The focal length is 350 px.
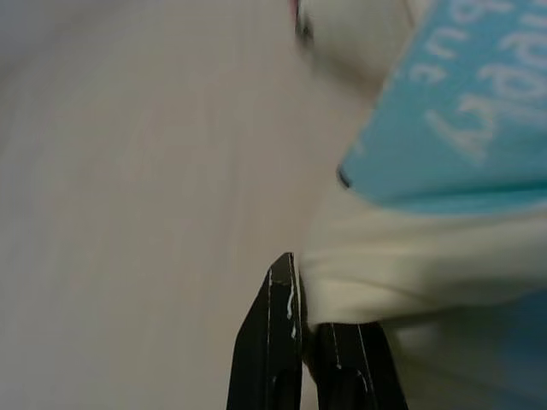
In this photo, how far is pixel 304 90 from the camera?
0.266 m

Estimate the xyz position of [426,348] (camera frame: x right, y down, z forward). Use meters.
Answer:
(0.036, 0.035, 0.084)

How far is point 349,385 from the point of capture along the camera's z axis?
67mm

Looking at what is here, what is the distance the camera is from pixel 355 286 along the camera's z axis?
76 mm

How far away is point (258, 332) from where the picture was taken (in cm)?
7.4

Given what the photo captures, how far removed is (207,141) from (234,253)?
12.4 centimetres

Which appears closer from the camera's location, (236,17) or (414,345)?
(414,345)

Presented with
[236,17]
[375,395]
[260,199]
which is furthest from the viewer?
[236,17]

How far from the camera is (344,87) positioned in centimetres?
23.6

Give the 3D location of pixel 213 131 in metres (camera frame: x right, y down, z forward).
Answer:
(-0.056, -0.065, 0.309)

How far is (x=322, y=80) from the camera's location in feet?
0.847

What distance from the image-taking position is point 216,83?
34.9cm

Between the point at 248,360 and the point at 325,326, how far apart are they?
17 millimetres

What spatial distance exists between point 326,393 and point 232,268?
0.151 metres

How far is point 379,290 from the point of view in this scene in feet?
0.241

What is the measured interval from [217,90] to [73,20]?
0.797 metres

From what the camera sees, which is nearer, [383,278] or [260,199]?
[383,278]

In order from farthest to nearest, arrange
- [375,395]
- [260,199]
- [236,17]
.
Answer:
[236,17] > [260,199] > [375,395]

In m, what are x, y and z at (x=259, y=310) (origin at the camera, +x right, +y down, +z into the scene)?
(-0.004, 0.024, 0.078)

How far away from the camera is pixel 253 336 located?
0.074 m

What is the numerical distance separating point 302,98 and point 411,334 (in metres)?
0.214

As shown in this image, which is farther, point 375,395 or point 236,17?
point 236,17
